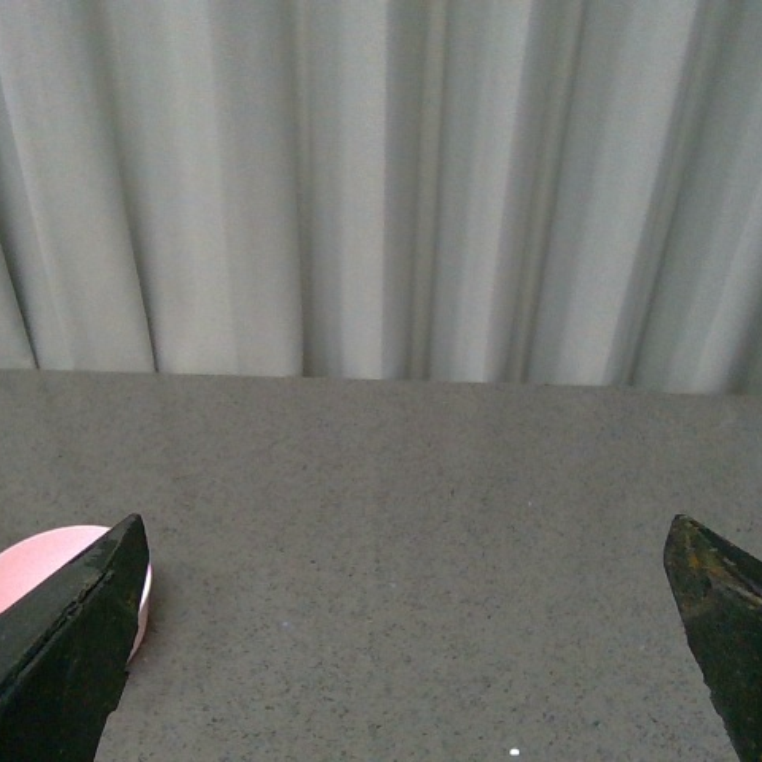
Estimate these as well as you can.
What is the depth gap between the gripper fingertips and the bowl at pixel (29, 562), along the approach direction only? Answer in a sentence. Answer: The approach-axis offset between the TCP and the bowl at pixel (29, 562) is 0.238 m.
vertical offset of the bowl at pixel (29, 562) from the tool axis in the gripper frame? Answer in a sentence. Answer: The TCP, moving up or down in gripper coordinates to center on the bowl at pixel (29, 562), needs to go 0.251 m down.
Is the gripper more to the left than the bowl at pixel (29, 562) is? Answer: No.
